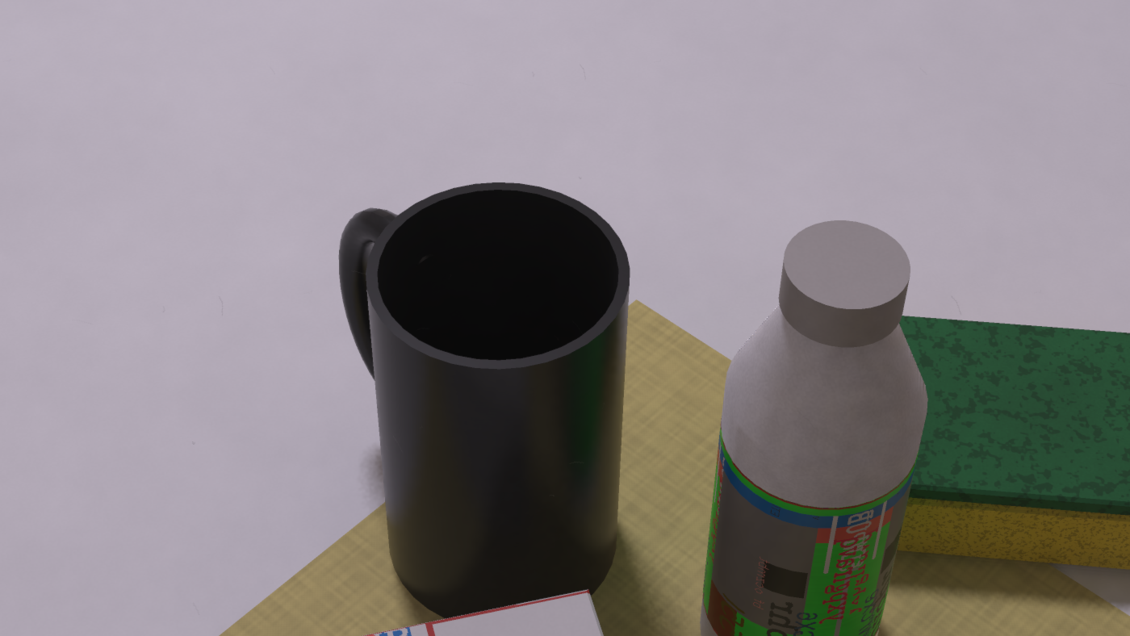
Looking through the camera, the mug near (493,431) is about 50.8cm away.
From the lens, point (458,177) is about 70.8cm away.
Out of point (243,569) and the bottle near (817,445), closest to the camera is the bottle near (817,445).
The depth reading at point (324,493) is 60.7cm.
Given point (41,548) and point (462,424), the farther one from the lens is point (41,548).
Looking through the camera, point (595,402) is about 51.7cm away.
